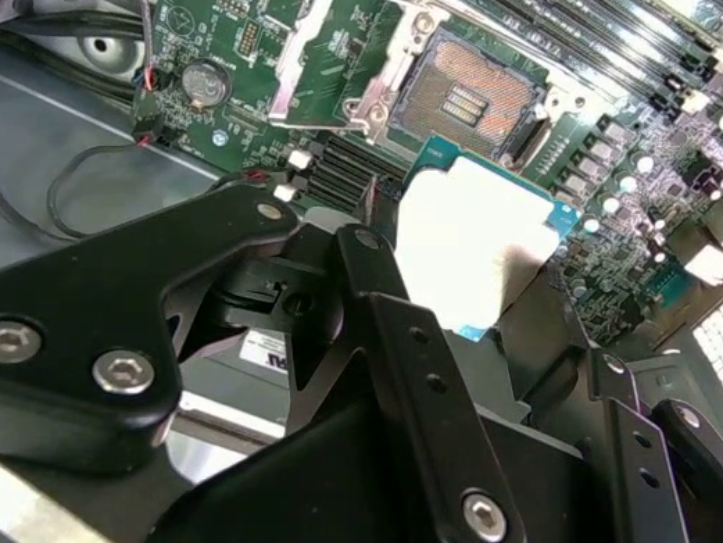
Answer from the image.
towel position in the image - Towel not found.
